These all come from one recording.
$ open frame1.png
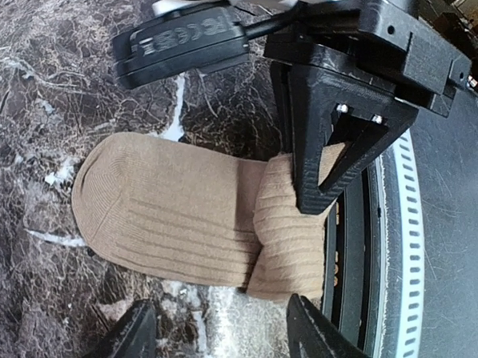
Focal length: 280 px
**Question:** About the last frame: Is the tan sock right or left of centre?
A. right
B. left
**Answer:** B

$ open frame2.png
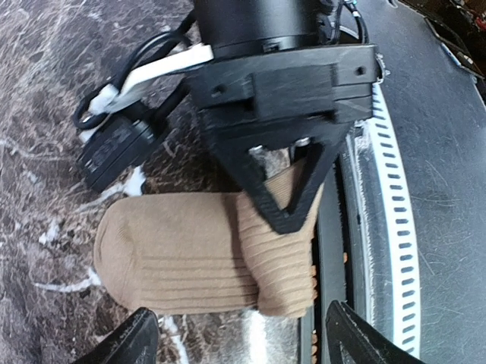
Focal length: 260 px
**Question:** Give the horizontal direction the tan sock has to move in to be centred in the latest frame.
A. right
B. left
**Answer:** A

